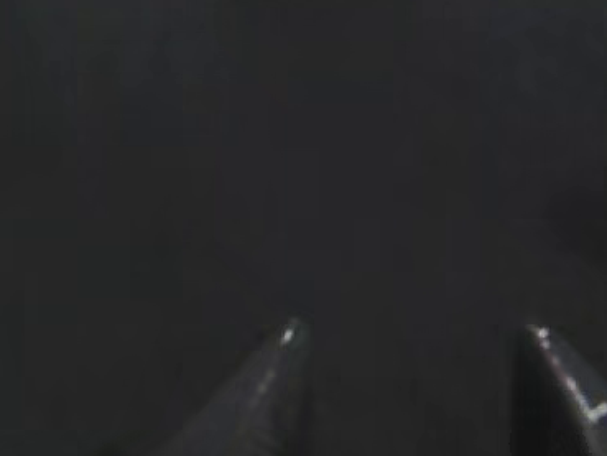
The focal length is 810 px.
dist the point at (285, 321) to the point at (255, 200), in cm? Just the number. 5.7
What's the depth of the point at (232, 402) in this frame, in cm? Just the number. 10.1
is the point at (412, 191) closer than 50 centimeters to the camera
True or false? true
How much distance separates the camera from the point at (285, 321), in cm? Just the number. 30.9
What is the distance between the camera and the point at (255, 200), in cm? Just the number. 33.9
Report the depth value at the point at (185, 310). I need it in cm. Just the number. 31.3
